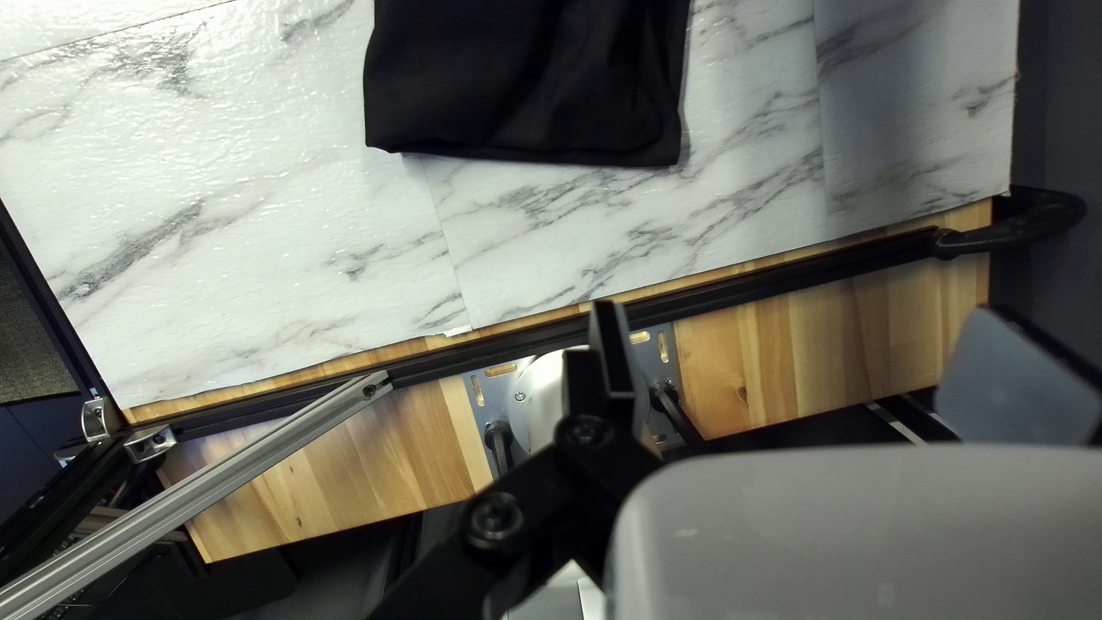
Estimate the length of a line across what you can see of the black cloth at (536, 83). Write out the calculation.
True size ≈ 22.9 cm
Edge pixels: (364, 83), (681, 83)
Size in pixels = 681 − 364 = 317 px
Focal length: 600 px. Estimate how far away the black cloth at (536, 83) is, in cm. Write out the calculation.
Depth = focal length × true size / size in pixels = 600 × 22.9 / 317 = 43.3 cm
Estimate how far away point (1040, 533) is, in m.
0.068
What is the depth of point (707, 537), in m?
0.070
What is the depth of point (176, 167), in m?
0.446
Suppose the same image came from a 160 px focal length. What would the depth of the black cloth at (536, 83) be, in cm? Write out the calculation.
Depth = focal length × true size / size in pixels = 160 × 22.9 / 317 = 11.6 cm
